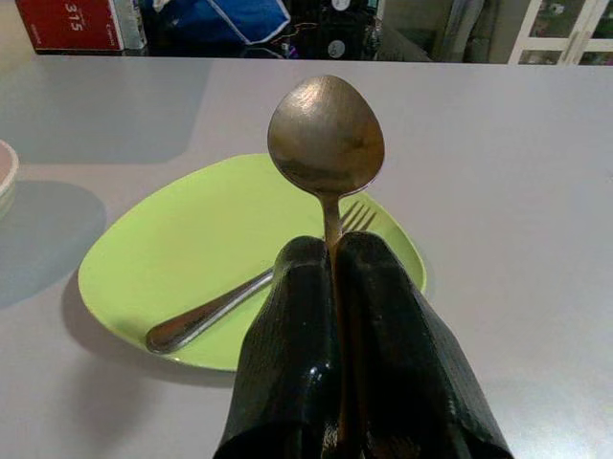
Question: Between the tarnished brass-coloured metal spoon at pixel 328,135 and pixel 253,217, which is nearer the lens?
Answer: That would be the tarnished brass-coloured metal spoon at pixel 328,135.

Question: Give the depth of pixel 211,311 relative to the camera. Answer in centimeters.
Answer: Roughly 23 centimeters.

Question: What depth would a depth sensor at the camera report for pixel 118,298 in centimeters?
Answer: The camera is 23 centimeters from pixel 118,298.

Question: camera to pixel 588,440 distance pls
Answer in centimeters.
Answer: Its depth is about 18 centimeters.

